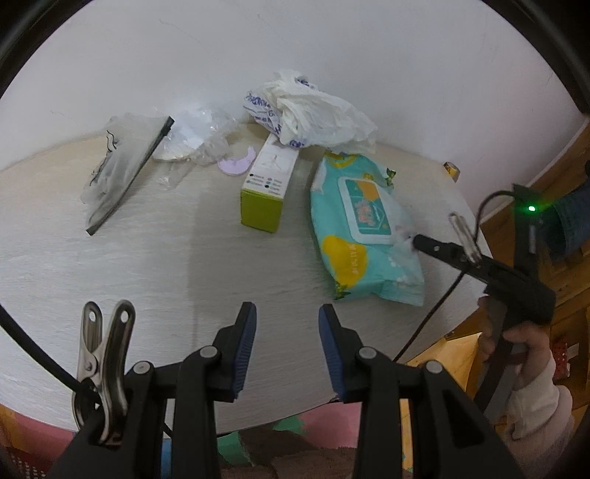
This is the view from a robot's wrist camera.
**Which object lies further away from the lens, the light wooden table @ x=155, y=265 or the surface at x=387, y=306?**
surface at x=387, y=306

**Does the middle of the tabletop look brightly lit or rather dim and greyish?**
Rather dim and greyish

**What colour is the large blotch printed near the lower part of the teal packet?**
Yellow

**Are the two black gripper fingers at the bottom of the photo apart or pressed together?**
Apart

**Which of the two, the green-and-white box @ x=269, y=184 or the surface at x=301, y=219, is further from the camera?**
surface at x=301, y=219

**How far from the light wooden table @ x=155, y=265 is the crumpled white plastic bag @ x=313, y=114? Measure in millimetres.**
223

